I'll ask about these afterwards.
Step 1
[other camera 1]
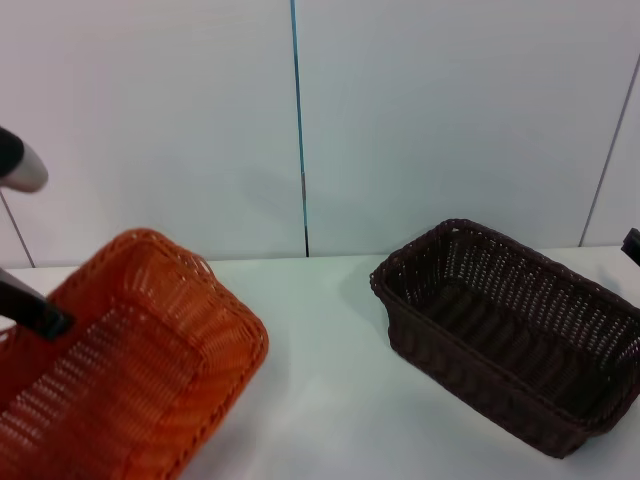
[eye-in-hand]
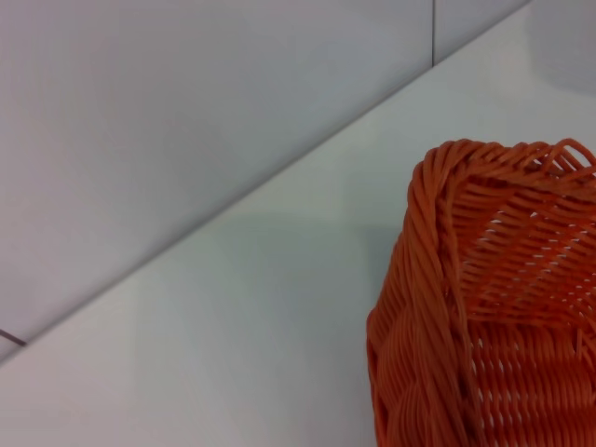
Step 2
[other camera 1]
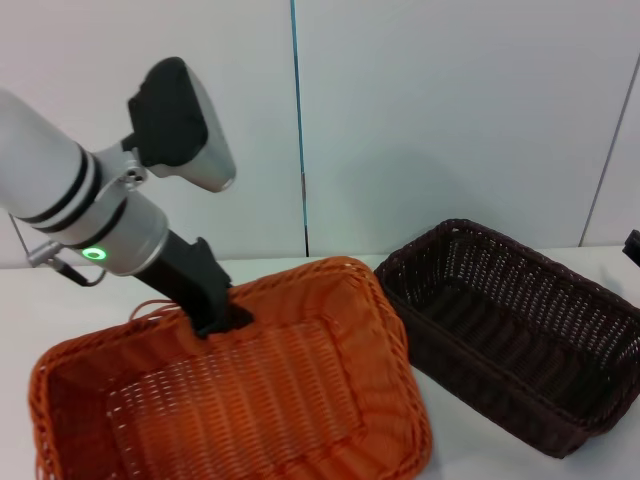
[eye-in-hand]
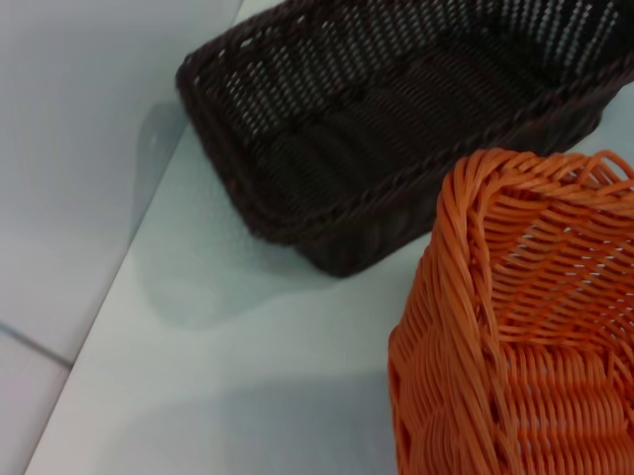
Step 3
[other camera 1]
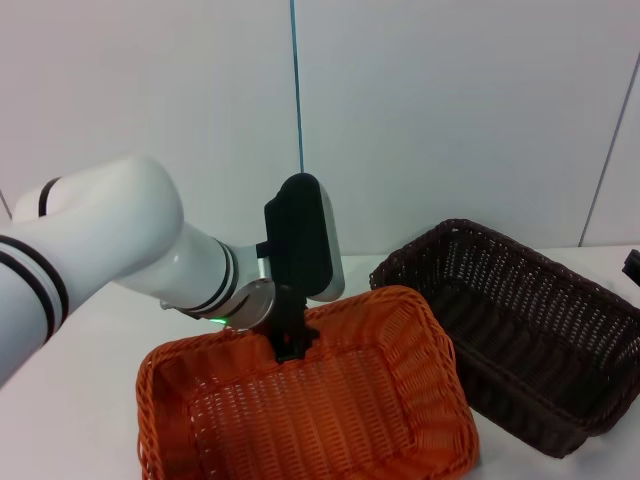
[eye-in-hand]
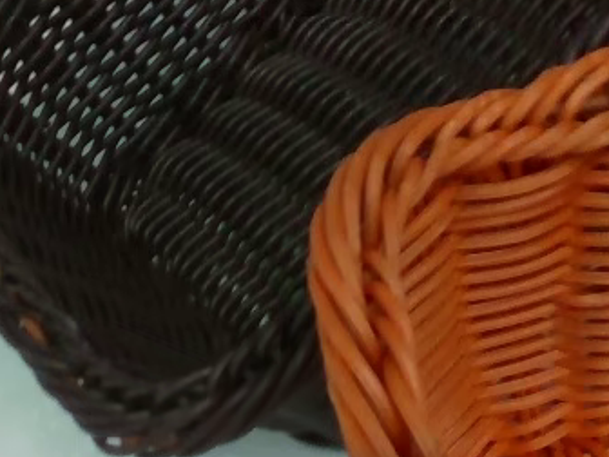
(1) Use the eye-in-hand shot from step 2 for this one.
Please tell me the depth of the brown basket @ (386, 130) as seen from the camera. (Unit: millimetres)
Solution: 473 mm
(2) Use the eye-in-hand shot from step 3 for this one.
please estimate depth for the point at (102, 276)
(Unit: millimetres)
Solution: 316 mm
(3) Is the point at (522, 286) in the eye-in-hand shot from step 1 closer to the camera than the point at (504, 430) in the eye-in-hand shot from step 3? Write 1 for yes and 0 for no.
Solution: 0
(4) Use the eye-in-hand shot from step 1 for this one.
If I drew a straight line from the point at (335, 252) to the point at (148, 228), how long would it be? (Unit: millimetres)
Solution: 142 mm
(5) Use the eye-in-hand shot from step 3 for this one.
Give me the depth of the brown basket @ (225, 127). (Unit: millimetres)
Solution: 375 mm
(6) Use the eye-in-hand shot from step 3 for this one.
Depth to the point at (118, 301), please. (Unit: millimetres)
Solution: 302 mm
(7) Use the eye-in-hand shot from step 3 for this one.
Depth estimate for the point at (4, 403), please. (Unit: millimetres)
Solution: 377 mm
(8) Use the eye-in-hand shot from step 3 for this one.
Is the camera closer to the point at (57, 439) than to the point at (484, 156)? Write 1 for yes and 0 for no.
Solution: 0
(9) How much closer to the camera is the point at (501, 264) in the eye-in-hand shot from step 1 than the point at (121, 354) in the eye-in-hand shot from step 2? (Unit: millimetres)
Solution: 108 mm
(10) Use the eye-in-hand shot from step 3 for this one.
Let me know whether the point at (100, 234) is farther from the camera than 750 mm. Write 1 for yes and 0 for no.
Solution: 0
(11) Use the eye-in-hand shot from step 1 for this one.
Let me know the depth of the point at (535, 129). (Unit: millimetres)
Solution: 418 mm
